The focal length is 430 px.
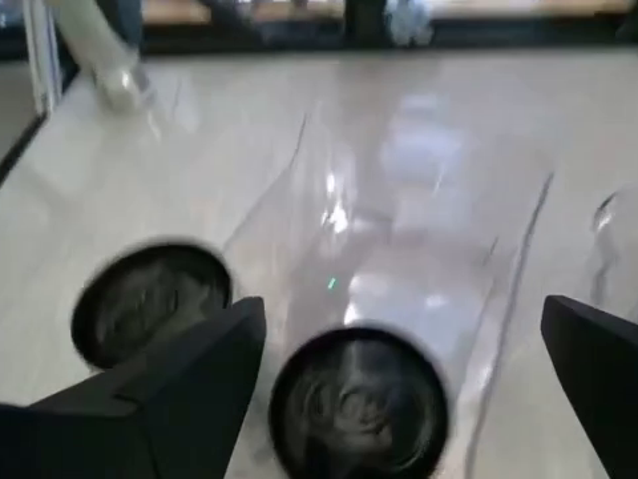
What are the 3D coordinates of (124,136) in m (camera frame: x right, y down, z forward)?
(-0.208, -0.111, 0.488)

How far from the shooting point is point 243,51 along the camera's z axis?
0.566 metres

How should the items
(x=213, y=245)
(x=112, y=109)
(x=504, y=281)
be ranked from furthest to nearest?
(x=112, y=109) → (x=213, y=245) → (x=504, y=281)

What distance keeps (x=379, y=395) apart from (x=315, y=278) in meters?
0.222

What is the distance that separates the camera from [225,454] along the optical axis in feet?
0.285

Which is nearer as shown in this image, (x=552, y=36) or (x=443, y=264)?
(x=443, y=264)

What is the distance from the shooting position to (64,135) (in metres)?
0.496

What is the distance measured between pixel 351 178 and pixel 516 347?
0.214 metres

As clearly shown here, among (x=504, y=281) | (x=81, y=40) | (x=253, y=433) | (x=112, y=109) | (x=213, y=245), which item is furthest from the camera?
(x=112, y=109)

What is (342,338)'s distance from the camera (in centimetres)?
14.6

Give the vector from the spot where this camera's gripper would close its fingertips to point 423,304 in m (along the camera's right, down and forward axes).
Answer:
(0.059, 0.031, 0.221)

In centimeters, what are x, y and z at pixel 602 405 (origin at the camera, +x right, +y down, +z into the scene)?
(5.5, 3.2, 7.8)

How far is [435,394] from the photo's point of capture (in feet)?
0.426

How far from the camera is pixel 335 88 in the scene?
0.517 meters

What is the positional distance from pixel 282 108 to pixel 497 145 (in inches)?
9.55

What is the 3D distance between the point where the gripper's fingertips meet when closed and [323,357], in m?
0.046

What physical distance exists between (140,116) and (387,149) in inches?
11.16

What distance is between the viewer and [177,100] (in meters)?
0.523

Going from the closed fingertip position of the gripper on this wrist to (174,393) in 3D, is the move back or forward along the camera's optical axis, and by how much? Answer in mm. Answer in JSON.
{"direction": "back", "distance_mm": 38}

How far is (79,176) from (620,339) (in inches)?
19.06

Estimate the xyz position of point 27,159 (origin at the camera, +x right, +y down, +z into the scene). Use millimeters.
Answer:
(-297, -82, 474)

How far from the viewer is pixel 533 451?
25.6cm

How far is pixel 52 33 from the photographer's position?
0.524 m

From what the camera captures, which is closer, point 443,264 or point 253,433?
point 253,433

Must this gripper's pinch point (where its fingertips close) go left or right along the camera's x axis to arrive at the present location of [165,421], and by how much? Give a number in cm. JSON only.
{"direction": "left", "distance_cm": 4.6}

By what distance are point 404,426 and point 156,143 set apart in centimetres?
43.2

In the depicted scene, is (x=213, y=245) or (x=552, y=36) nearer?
(x=213, y=245)
